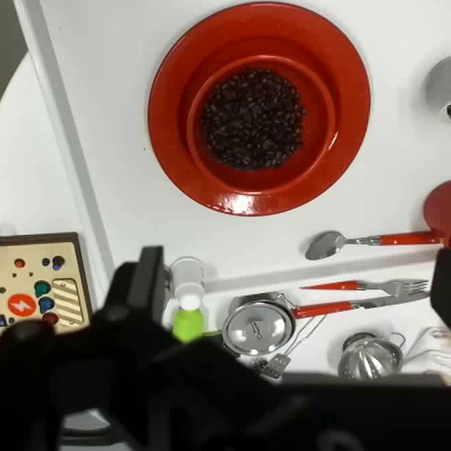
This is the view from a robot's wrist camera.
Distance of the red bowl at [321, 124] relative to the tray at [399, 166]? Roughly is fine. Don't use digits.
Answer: fourteen centimetres
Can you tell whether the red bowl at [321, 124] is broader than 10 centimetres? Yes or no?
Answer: yes
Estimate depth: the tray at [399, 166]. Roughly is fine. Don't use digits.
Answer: sixty-four centimetres
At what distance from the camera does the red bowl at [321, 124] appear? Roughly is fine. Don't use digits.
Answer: fifty-eight centimetres
